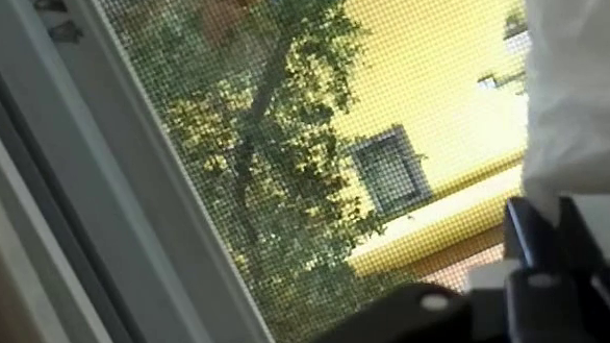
(1) Compute the depth of the point at (126, 108) in camera coordinates. Round it.
Solution: About 9 inches
(2) Please determine how far apart the point at (400, 320) and the point at (126, 108) are. Round it.
Solution: About 5 inches
(3) Of the two, the point at (551, 337) and the point at (70, 21), which one is farther back?
Solution: The point at (70, 21)
(4) please estimate depth for the point at (534, 204)
Round it.
Solution: About 6 inches
